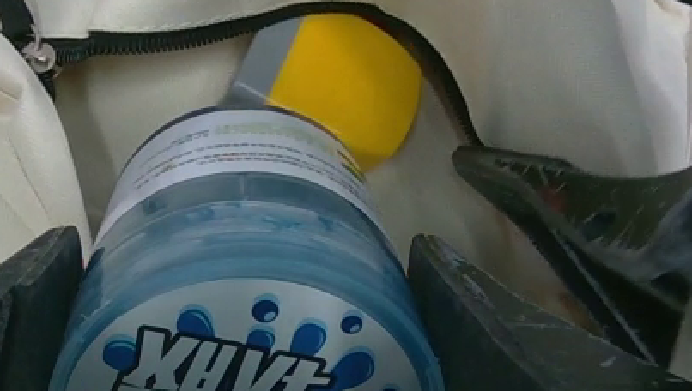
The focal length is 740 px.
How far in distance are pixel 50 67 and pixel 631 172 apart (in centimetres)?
15.5

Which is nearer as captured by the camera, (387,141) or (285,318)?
(285,318)

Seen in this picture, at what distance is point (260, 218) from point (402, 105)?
0.380 ft

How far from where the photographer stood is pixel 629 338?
6.76 inches

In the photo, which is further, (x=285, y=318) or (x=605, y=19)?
(x=605, y=19)

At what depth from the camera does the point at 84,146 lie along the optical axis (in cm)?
20.4

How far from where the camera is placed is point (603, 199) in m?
0.153

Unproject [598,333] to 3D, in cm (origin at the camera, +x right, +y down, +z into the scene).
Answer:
(5.9, 3.3, 18.9)

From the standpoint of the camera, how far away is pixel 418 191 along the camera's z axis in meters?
0.231

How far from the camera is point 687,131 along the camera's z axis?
0.858 feet

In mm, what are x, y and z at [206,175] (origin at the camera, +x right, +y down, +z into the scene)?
(-24, -3, 126)

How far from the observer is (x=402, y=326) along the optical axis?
0.366 ft

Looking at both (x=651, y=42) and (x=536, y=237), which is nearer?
(x=536, y=237)

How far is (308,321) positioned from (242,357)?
0.037 ft

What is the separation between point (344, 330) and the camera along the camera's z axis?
11.0cm

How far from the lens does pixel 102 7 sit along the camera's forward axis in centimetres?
18.1

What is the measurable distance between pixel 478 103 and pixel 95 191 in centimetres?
10.9

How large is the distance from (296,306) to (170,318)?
1.8 cm

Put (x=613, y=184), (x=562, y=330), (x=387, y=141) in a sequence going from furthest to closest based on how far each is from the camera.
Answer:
(x=387, y=141) → (x=613, y=184) → (x=562, y=330)

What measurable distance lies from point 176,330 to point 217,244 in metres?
0.014

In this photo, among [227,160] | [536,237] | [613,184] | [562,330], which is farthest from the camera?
[536,237]

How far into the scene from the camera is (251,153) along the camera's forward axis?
13.2 cm

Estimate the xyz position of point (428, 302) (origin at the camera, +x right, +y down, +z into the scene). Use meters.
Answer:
(0.013, 0.018, 0.129)
